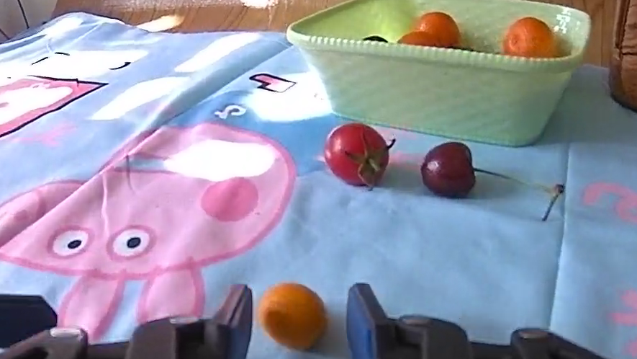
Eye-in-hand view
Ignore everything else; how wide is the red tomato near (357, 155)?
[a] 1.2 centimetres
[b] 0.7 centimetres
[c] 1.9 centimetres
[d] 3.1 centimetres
d
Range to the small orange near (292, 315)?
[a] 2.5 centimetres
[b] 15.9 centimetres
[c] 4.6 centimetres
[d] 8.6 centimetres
b
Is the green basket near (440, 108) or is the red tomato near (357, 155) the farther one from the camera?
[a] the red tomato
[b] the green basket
b
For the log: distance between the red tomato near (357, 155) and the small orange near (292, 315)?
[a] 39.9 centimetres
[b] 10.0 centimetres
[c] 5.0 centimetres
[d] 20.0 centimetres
b
